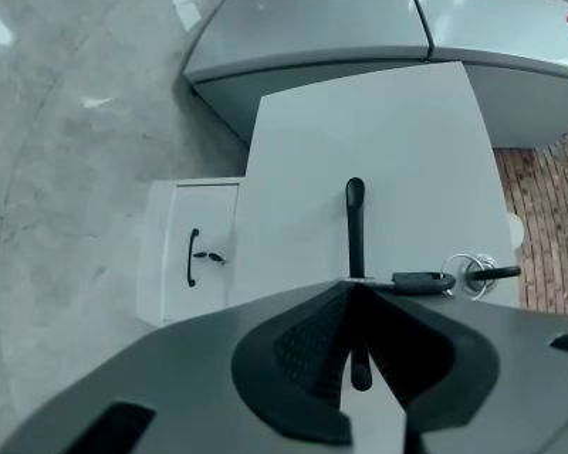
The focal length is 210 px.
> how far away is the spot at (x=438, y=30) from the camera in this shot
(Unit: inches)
roughly 10.5 inches
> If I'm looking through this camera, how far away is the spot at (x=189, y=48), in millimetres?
roughly 539 millimetres
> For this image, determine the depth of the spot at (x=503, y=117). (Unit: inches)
roughly 16.2 inches
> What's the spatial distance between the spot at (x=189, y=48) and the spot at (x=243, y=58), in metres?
roughly 0.260 metres
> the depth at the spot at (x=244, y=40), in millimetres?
roughly 456 millimetres
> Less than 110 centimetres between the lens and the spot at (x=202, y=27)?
yes
